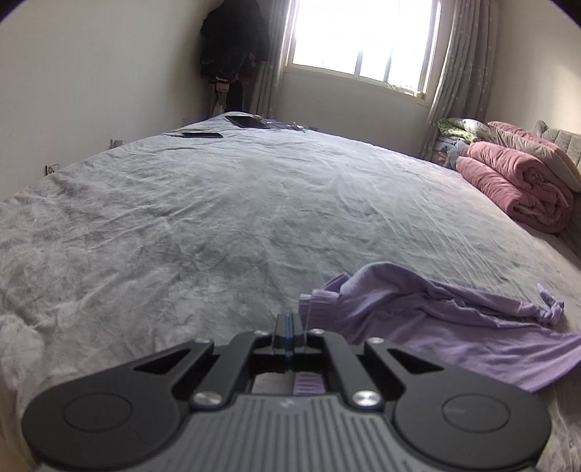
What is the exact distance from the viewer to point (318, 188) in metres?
0.610

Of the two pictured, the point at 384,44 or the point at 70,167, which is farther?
the point at 384,44

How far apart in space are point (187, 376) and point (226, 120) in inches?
59.17

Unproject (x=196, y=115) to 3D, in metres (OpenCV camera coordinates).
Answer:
(-0.817, -1.280, 2.156)

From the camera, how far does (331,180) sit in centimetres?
68.4

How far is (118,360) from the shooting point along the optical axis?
0.191 metres

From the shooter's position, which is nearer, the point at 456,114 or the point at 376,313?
the point at 376,313

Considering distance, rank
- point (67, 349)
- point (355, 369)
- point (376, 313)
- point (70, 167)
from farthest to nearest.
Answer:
1. point (70, 167)
2. point (376, 313)
3. point (67, 349)
4. point (355, 369)

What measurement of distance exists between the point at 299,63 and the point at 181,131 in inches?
76.76

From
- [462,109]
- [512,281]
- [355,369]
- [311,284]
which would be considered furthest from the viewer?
[462,109]

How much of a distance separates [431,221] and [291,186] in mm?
347

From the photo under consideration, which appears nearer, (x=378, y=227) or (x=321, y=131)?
(x=378, y=227)

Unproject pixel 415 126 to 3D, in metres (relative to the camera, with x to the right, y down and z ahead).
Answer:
(1.241, -1.242, 2.190)

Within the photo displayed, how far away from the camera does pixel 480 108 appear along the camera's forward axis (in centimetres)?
188.4

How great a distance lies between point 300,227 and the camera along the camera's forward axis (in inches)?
17.30

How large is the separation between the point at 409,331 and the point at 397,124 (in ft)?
8.375

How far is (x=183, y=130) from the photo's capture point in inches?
39.99

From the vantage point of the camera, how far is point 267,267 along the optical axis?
0.338 m

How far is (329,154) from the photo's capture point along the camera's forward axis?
0.977 meters

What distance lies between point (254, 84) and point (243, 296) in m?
2.513

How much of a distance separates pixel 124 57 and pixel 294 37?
171.7cm

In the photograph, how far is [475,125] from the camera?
5.004ft

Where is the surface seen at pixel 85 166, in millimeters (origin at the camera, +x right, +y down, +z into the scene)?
(-513, -227, 527)
